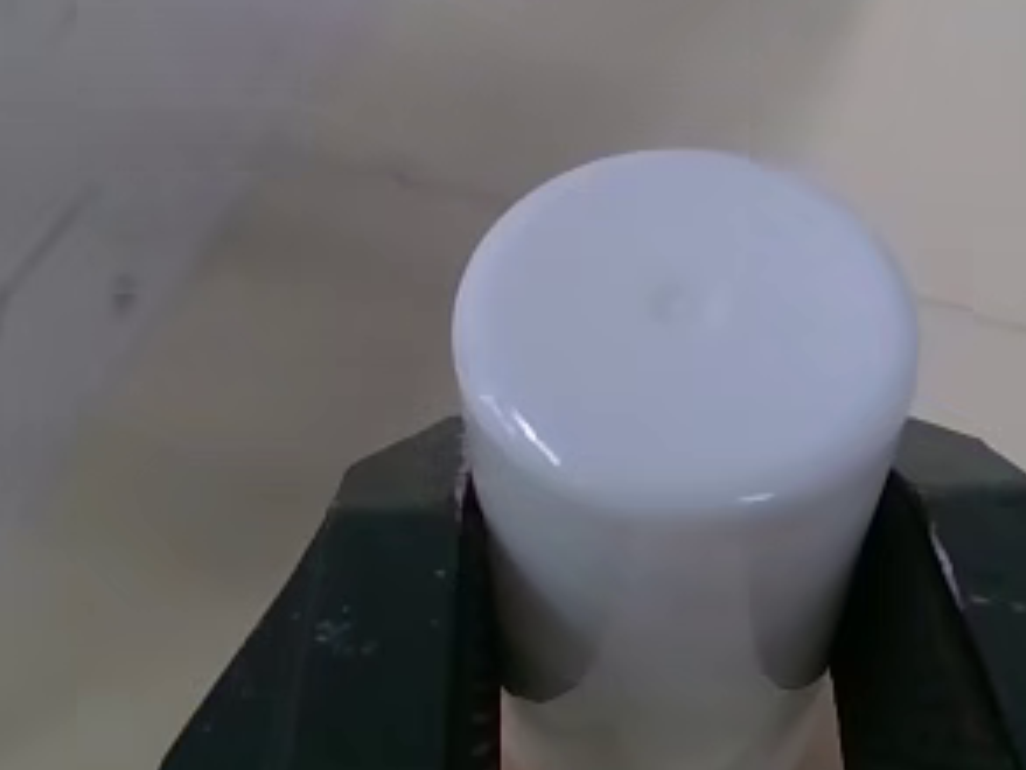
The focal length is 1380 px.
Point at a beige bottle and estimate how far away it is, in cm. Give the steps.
Location: (681, 358)
Edge pixels: (477, 495), (877, 495)
Apparent span = 877 - 477 = 400 px
Actual span: about 2.2 cm
Distance from the camera = focal length * actual span / apparent span = 1380 * 2.2 / 400 = 7.6 cm
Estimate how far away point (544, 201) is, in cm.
8.3
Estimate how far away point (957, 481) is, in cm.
7.9
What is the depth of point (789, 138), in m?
0.22
